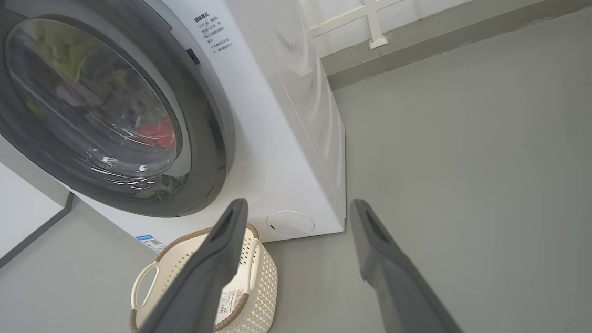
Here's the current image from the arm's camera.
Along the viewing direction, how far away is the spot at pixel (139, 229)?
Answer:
632 millimeters, roughly.
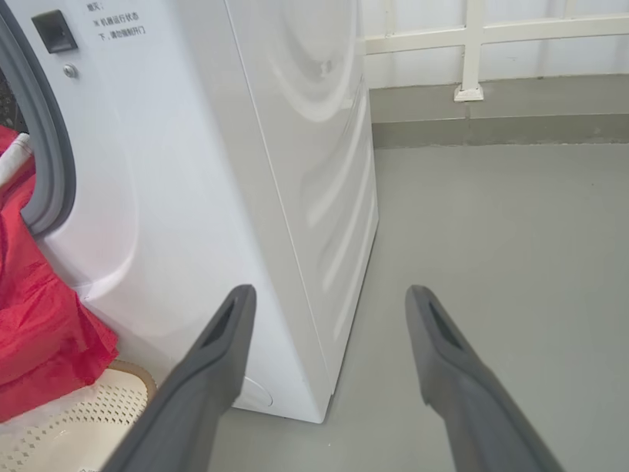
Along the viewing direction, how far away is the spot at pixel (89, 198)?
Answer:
300 millimeters, roughly.
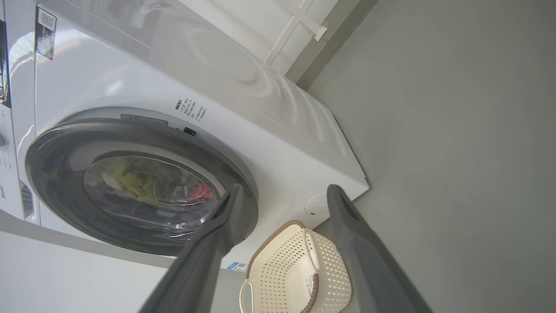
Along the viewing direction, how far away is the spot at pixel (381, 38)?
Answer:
731 millimeters, roughly.
